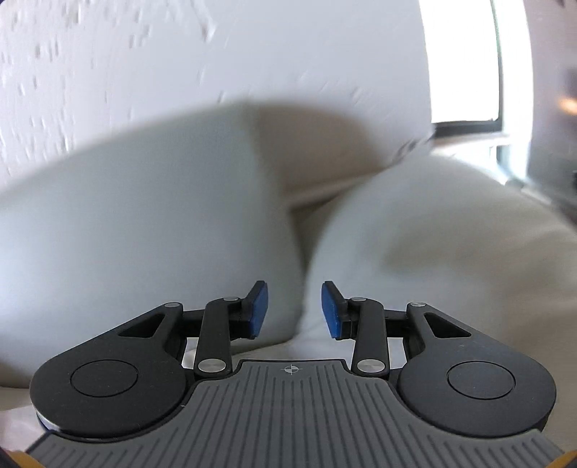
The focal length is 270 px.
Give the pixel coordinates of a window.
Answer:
(465, 61)

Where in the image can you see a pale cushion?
[450,252]

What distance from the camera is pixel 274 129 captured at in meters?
0.31

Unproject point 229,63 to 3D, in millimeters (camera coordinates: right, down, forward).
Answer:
(-77, -196, 262)

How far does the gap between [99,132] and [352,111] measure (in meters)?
0.33

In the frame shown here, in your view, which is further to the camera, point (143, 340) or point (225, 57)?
point (225, 57)

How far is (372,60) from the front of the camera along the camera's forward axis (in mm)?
307

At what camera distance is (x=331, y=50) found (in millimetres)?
287

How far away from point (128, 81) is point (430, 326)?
35.2 cm

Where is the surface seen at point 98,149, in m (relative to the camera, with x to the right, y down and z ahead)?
(-0.150, -0.062, 0.156)

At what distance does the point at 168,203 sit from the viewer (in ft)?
0.58

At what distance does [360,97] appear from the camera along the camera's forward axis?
326 millimetres

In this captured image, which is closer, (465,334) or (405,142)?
(465,334)

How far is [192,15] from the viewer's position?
0.715 ft

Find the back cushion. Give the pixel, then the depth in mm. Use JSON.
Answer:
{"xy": [144, 234], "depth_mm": 176}

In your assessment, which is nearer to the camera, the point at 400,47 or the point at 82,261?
the point at 82,261

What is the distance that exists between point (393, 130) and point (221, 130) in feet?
0.92

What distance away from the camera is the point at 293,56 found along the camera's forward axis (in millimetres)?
279

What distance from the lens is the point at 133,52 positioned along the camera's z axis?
0.706ft
